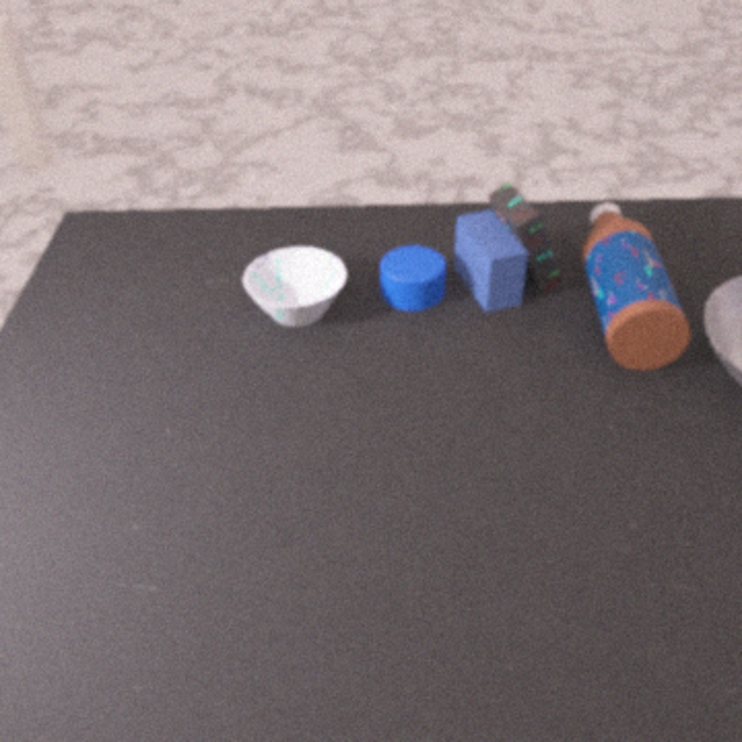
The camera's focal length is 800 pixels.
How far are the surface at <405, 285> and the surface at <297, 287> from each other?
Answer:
Approx. 12 centimetres
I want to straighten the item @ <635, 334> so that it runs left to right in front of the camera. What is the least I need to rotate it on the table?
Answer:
Approx. 88°
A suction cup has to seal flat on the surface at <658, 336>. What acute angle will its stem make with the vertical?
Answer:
Approx. 90°
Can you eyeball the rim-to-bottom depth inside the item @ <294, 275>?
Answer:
Approx. 4 centimetres
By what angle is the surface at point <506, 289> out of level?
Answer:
Approx. 90°
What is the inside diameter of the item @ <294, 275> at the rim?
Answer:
Approx. 9 centimetres
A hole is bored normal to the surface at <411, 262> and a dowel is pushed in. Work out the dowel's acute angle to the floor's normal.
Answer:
Approx. 0°
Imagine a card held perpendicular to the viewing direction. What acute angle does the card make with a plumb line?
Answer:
Approx. 42°
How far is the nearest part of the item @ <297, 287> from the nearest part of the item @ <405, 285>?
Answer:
Approx. 4 centimetres
